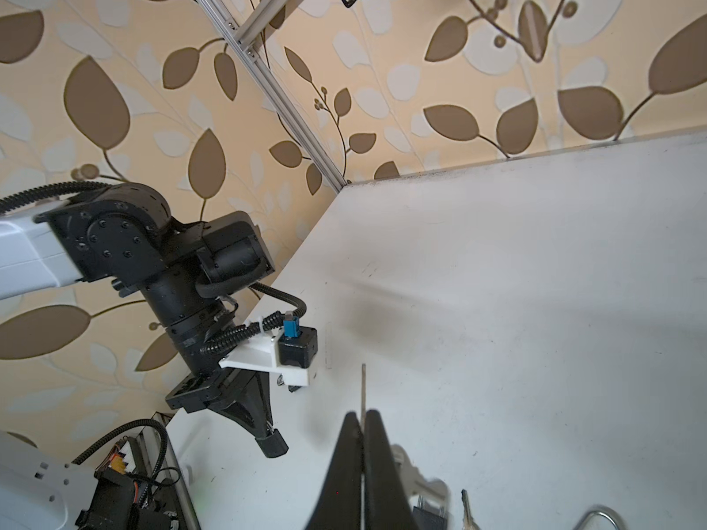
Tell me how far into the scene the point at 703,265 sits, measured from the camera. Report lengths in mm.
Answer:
~272mm
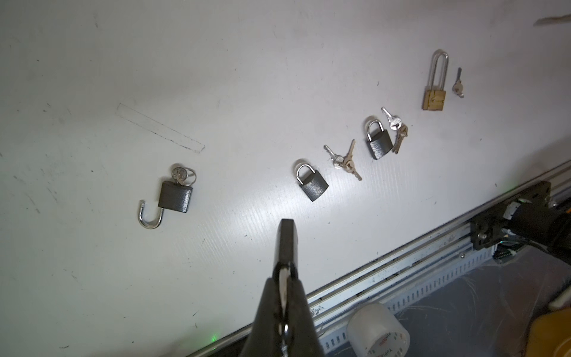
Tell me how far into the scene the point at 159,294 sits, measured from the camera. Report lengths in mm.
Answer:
~263mm
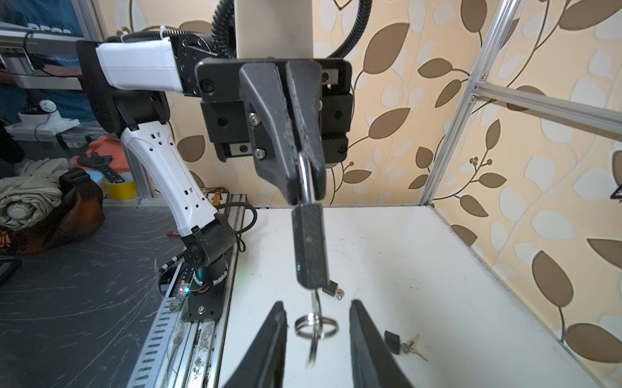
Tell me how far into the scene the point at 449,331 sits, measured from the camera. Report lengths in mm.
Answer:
~469mm
